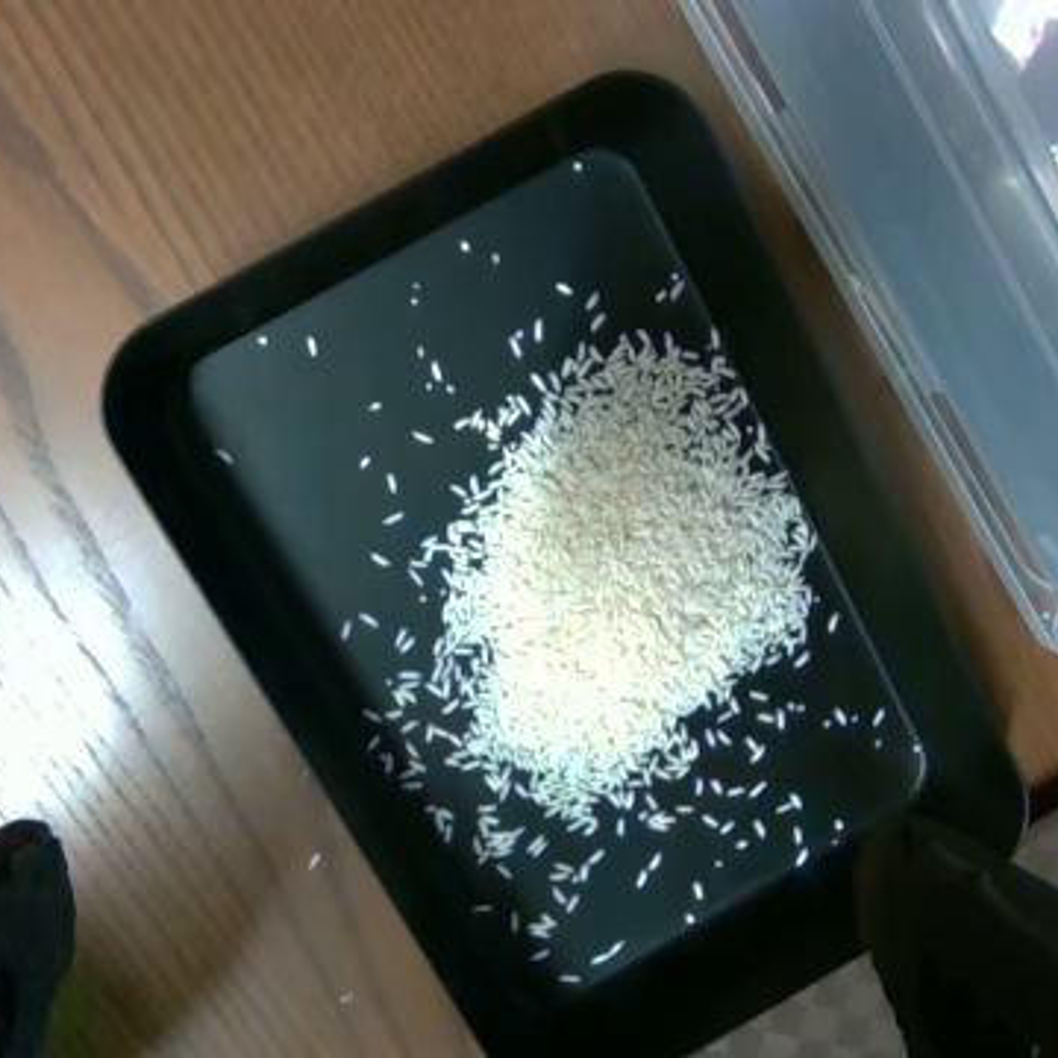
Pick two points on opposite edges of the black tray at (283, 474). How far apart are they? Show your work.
Actual size ≈ 29.2 cm
Edges: (367, 206), (796, 990)
Size in pixels = √((796 - 367)² + (990 - 206)²) = 894 px
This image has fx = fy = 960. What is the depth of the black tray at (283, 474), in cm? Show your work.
Depth = focal length · actual size / size in pixels = 960 · 29.2 / 894 = 31.4 cm
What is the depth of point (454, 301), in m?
0.30
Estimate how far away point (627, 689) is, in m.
0.32
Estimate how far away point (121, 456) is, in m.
0.27
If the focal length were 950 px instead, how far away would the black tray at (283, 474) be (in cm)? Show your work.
Depth = focal length · actual size / size in pixels = 950 · 29.2 / 894 = 31.0 cm
